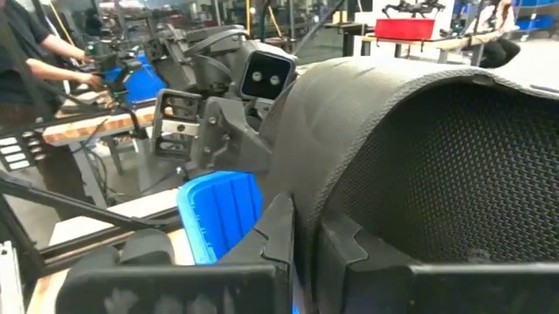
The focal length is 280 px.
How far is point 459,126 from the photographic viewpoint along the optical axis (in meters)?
0.142

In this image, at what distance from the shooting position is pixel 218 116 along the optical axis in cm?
21.6

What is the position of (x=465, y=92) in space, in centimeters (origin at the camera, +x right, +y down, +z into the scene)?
(8.8, -2.9, 13.2)

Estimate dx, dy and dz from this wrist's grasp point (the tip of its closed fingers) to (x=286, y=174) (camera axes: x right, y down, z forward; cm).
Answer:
(-0.7, -1.1, 0.5)

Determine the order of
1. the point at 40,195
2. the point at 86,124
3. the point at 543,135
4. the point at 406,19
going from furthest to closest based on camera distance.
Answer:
the point at 406,19
the point at 86,124
the point at 40,195
the point at 543,135

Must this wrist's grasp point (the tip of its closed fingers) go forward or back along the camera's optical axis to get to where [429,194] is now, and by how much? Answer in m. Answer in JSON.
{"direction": "forward", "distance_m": 0.044}

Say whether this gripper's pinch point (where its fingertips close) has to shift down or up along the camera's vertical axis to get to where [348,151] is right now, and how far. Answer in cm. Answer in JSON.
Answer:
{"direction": "up", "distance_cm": 2.0}

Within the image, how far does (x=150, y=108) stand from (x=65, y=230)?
3.355 ft

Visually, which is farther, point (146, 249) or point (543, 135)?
point (146, 249)

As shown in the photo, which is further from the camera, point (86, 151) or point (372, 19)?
point (372, 19)

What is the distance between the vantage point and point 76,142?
1428mm

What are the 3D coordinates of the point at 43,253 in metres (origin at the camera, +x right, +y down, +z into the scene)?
(-0.500, 0.210, 0.602)

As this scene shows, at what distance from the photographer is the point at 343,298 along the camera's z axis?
0.210 ft

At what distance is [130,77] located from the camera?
5.163 feet

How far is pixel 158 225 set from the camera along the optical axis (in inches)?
24.97

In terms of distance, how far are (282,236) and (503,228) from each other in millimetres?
123

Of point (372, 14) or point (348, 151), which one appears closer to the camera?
point (348, 151)

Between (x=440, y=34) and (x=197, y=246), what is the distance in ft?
12.440

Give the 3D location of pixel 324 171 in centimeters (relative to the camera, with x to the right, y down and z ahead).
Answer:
(1.4, 0.5, 8.7)

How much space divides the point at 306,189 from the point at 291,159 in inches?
0.91

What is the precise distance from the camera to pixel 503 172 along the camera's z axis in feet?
0.441

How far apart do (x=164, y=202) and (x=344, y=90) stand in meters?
0.737

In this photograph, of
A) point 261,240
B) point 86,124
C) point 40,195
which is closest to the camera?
point 261,240

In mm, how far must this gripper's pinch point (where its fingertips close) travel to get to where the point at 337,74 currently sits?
52

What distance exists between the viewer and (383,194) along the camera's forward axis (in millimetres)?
164

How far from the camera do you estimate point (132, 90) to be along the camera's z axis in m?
1.599

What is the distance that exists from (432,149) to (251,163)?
11.2 cm
